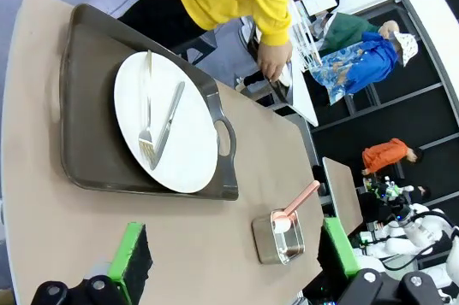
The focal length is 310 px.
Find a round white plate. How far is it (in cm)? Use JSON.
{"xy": [185, 169], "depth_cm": 51.9}
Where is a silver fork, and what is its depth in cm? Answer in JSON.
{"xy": [146, 139], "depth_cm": 46.1}
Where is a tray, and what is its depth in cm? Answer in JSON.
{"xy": [98, 161], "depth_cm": 38.5}
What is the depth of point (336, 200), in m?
2.10
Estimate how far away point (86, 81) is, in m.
0.41
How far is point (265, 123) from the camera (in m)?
0.98
